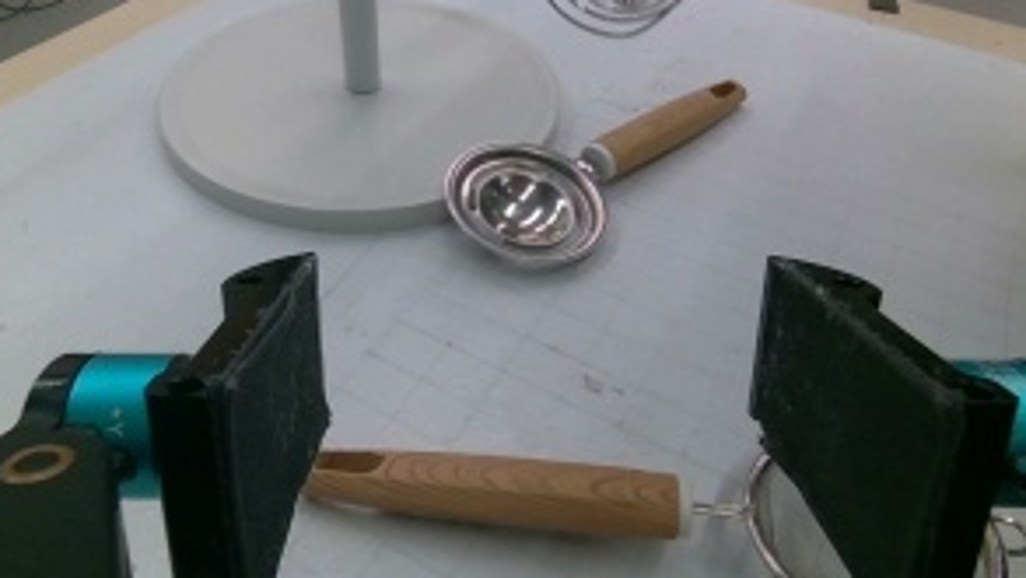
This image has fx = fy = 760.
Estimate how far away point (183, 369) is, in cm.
7.5
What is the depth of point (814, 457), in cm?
8.8
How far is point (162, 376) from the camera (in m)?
0.075
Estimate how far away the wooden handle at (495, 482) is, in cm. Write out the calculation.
Physical span ≈ 2.0 cm
Opposite edges: (492, 525), (498, 455)
Apparent span = √((498 - 492)² + (525 - 455)²) = 70 px
Distance from the camera = focal length × physical span / apparent span = 760 × 2.0 / 70 = 21.7 cm
